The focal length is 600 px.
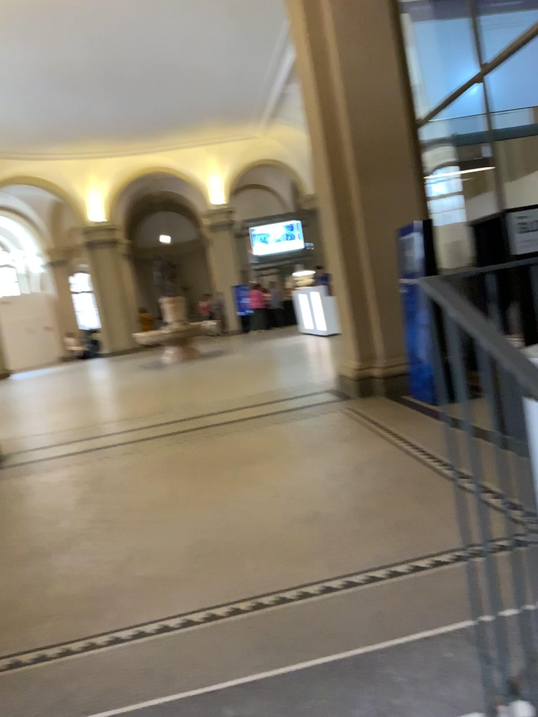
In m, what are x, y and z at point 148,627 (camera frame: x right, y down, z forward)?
(-0.41, 0.91, 2.00)

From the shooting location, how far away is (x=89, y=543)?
2885mm

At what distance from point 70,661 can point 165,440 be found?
3108mm

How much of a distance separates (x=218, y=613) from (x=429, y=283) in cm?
136

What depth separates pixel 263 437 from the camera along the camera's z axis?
4480 mm

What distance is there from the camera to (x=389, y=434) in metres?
3.97

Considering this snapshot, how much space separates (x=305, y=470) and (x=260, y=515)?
654 mm

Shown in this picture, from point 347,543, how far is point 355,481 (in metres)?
0.76

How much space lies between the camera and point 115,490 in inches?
147

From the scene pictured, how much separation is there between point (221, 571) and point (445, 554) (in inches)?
33.3

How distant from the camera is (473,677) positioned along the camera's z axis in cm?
149

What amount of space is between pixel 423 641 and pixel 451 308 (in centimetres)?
102

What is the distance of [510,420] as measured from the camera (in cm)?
105

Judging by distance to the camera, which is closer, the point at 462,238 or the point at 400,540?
the point at 400,540

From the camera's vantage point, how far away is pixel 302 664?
5.43 feet

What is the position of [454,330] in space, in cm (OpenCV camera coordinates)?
(36, -5, 118)

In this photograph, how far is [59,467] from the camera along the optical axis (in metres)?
4.58

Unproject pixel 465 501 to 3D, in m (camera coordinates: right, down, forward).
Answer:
(0.80, 0.59, 2.45)

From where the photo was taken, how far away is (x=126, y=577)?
2430 mm
